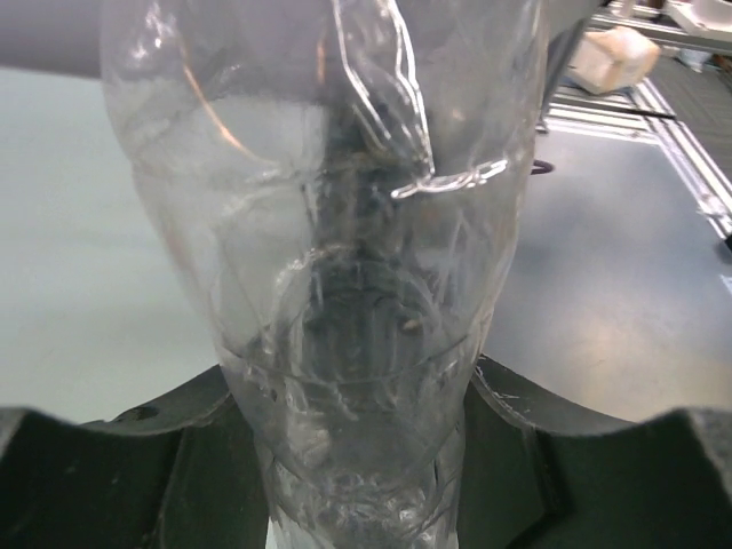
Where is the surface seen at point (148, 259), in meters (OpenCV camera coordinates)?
(-0.220, -0.019, 0.440)

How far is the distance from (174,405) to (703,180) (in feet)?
2.715

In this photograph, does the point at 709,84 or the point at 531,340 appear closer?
the point at 531,340

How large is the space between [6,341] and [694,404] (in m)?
0.621

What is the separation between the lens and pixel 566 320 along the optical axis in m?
0.465

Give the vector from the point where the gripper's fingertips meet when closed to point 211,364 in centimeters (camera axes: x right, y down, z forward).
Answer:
(-13.4, 5.6, 23.3)

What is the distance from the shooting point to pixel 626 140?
718 millimetres

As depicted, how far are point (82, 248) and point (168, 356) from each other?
0.157 metres

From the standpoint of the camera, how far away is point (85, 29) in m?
0.625

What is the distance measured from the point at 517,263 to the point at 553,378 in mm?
140

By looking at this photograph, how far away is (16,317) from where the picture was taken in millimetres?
382

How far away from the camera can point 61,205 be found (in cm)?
46.7

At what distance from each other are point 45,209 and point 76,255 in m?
0.078

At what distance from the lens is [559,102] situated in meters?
0.762

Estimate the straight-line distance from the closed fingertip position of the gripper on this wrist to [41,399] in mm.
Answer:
327

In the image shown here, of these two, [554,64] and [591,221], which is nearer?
[591,221]

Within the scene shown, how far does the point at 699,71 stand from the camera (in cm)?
292.2

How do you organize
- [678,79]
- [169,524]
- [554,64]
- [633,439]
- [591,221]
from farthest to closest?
1. [678,79]
2. [554,64]
3. [591,221]
4. [169,524]
5. [633,439]

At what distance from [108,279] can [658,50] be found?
942 mm

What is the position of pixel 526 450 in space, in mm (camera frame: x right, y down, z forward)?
(22, 24, 62)

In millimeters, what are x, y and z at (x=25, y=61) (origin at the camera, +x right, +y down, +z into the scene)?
(-509, -320, 655)

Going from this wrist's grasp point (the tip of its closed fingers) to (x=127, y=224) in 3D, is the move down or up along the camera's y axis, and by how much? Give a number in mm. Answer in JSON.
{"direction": "up", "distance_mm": 73}

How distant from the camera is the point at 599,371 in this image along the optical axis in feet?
1.419

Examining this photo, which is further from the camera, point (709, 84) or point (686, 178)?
point (709, 84)

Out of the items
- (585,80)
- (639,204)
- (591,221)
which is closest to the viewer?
(591,221)

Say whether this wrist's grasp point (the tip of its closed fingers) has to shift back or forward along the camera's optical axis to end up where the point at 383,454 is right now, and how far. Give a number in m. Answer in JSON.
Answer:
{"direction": "back", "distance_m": 0.079}

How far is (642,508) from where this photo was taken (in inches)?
1.65
